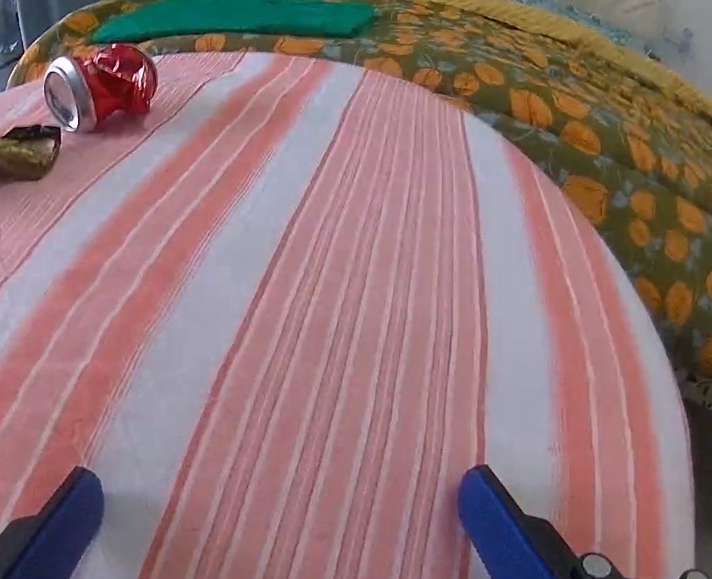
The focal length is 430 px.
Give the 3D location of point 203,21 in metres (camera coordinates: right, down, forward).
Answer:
(-0.166, -0.340, 0.433)

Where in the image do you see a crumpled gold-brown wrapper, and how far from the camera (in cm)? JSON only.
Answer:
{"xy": [2, 157], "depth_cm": 17.6}

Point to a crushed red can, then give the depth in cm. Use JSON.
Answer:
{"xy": [102, 83], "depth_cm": 20.8}

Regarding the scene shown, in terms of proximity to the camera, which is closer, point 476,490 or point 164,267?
point 476,490

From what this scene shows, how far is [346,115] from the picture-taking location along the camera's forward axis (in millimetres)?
270

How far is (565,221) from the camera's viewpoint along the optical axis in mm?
225

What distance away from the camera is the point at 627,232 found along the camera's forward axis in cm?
36.3

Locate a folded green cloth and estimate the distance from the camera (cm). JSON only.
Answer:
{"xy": [236, 17], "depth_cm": 45.9}

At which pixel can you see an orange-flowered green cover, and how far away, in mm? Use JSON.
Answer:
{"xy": [591, 104], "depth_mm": 420}

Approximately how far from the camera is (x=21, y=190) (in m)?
0.185

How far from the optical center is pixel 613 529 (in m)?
0.106

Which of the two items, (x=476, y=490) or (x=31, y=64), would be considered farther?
(x=31, y=64)

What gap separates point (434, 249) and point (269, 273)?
0.071 m

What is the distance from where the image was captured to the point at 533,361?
0.148m

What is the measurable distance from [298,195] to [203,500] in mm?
141

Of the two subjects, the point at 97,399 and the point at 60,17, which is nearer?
the point at 97,399

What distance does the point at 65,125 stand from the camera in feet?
0.762

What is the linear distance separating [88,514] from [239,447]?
4.6 centimetres

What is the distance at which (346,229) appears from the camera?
0.600 ft

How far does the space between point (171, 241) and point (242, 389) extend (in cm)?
7.8

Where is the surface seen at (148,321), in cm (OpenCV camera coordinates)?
(-7.0, 0.9, 13.4)

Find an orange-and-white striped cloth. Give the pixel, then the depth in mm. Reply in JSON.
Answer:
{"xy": [278, 328], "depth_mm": 140}
